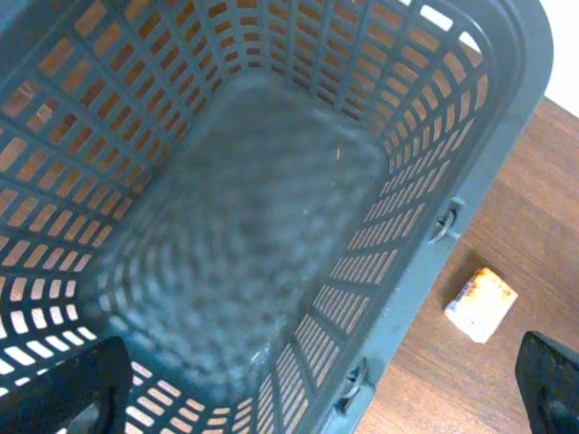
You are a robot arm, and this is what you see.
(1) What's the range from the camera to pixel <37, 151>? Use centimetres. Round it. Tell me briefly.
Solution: The range from the camera to pixel <37, 151> is 33 centimetres.
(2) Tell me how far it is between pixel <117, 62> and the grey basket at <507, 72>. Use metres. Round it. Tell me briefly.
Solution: As the crow flies, pixel <117, 62> to the grey basket at <507, 72> is 0.31 metres.
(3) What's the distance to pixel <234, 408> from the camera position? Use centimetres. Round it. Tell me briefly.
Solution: The distance between the lens and pixel <234, 408> is 44 centimetres.
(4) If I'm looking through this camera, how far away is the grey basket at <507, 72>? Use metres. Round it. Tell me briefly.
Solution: Measured from the camera, the grey basket at <507, 72> is 0.23 metres away.
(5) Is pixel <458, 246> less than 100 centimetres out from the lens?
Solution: Yes.
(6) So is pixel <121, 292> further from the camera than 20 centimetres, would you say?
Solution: Yes.
